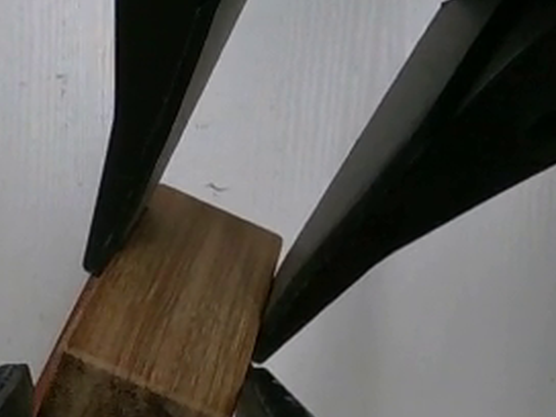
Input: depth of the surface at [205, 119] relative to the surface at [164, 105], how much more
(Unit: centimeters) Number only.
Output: 26
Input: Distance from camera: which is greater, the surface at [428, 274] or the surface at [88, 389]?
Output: surface at [428, 274]
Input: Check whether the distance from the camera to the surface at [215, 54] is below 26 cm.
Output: Yes
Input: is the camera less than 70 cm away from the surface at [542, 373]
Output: Yes
